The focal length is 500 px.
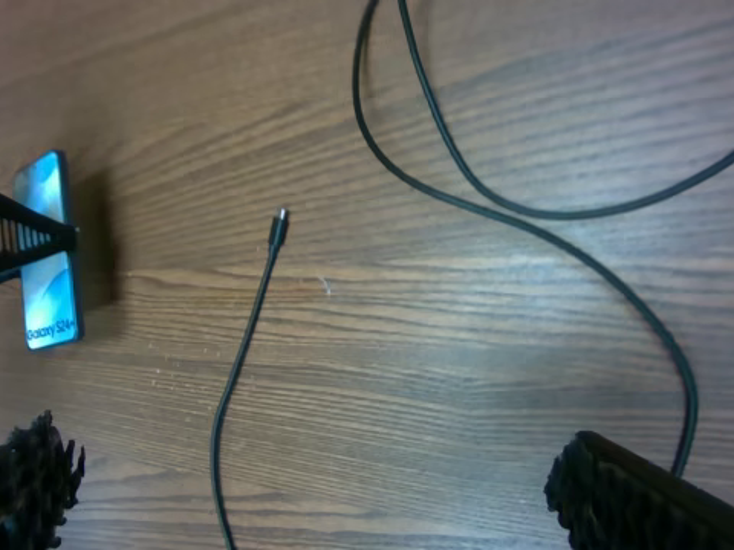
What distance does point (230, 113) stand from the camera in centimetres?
38.3

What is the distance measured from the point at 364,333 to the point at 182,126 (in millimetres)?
233

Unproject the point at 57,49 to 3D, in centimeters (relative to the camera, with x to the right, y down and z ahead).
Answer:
(-31.0, -22.7, 46.9)

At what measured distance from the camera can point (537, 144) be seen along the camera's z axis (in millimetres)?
298

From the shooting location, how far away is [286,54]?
36.6cm

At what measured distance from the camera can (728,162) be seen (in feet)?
0.865

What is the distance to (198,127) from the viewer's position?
395 mm

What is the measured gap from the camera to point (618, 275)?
28.0 centimetres

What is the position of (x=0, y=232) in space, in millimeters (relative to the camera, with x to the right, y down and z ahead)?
(-257, -30, 326)

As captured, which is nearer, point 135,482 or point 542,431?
point 542,431

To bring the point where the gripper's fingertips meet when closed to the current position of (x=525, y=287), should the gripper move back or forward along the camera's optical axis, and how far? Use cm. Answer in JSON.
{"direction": "forward", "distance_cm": 20.2}

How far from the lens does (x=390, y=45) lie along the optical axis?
336 millimetres

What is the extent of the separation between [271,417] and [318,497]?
63mm

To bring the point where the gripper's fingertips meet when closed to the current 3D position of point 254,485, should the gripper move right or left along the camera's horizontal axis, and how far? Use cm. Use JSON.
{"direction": "left", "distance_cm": 7.5}

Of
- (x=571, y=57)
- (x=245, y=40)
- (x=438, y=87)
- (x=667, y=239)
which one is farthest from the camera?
(x=245, y=40)

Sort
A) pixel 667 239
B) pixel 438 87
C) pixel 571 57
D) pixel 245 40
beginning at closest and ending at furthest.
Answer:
pixel 667 239 < pixel 571 57 < pixel 438 87 < pixel 245 40

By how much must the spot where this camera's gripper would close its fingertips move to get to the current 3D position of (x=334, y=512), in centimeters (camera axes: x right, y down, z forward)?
(-1.5, 12.6, 24.0)

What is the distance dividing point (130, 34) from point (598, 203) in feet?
1.353

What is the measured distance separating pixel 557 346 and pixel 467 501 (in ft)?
0.354

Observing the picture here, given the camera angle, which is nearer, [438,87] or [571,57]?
[571,57]

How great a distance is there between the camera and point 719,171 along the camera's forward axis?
10.45 inches

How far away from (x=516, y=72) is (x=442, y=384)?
19.4cm

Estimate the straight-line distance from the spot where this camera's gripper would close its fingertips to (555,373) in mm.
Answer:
226

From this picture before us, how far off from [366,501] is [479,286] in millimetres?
159

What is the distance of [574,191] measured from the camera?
0.951 ft

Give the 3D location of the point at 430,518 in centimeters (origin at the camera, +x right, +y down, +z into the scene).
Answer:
(3.9, 15.1, 31.0)

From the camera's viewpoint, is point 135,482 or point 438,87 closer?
point 438,87
